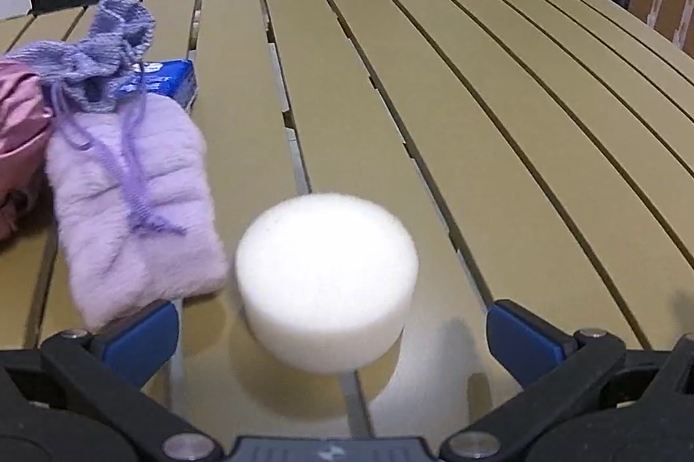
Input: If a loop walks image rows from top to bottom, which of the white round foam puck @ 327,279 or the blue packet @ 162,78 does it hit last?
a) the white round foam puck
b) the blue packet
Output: a) the white round foam puck
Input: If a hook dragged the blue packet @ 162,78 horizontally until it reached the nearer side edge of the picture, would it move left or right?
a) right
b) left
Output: b) left
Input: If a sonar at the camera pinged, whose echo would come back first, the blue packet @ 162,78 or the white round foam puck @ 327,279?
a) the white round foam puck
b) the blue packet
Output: a) the white round foam puck
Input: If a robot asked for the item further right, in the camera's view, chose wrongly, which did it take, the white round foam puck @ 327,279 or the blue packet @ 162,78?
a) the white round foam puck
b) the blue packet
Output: b) the blue packet
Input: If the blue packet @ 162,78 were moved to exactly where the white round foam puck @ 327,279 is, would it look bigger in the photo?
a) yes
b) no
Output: a) yes
